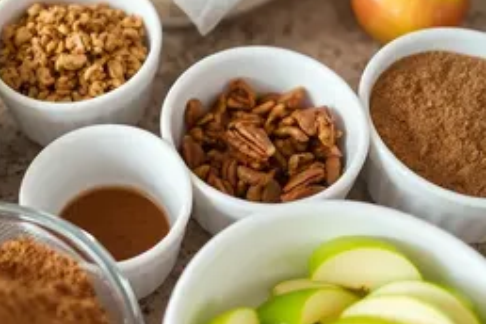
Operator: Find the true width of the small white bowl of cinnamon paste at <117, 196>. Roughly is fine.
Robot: I'd estimate 80 millimetres.
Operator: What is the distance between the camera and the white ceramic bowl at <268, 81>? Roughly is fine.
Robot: I'd estimate 710 millimetres.
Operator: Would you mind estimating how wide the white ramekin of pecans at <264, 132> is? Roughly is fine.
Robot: Just about 102 millimetres.
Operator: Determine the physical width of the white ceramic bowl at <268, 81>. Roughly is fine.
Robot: Looks like 99 millimetres.
